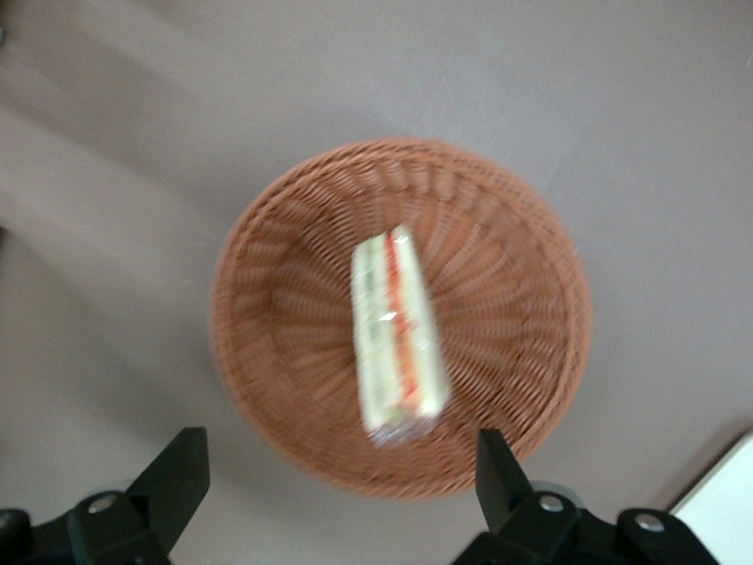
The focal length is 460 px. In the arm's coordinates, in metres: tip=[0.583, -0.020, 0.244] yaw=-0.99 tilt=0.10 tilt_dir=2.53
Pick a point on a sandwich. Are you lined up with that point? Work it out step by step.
Sandwich: pixel (398, 341)
Going straight down, the gripper lands at: (380, 320)
Gap right in the image ≈ 0.013 m
Gap up in the image ≈ -0.011 m
Image right, in the arm's axes = (cos(yaw), sin(yaw)) = (cos(-0.99), sin(-0.99)) = (0.549, -0.836)
Image up, in the arm's axes = (-sin(yaw), cos(yaw)) = (0.836, 0.549)
Move = gap right × image right + gap up × image up = 0.013 × (0.549, -0.836) + (-0.011) × (0.836, 0.549) = (-0.002, -0.017) m
Goal = tip + move = (0.583, -0.020) + (-0.002, -0.017) = (0.581, -0.037) m
Distance to move = √((-0.002)² + (-0.017)²) = 0.017 m
Lined up (within 0.02 m)? 0.017 < 0.02, so yes
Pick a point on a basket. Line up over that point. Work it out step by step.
Basket: pixel (270, 270)
Going straight down, the gripper lands at: (380, 320)
Gap right in the image ≈ -0.100 m
Gap up in the image ≈ 0.023 m
Image right, in the arm's axes = (cos(yaw), sin(yaw)) = (cos(-0.99), sin(-0.99)) = (0.549, -0.836)
Image up, in the arm's axes = (-sin(yaw), cos(yaw)) = (0.836, 0.549)
Move = gap right × image right + gap up × image up = -0.100 × (0.549, -0.836) + 0.023 × (0.836, 0.549) = (-0.036, 0.096) m
Goal = tip + move = (0.583, -0.020) + (-0.036, 0.096) = (0.547, 0.076) m
Distance to move = √((-0.036)² + 0.096²) = 0.103 m
Lined up before moving (within 0.02 m)? 0.103 ≥ 0.02, so no
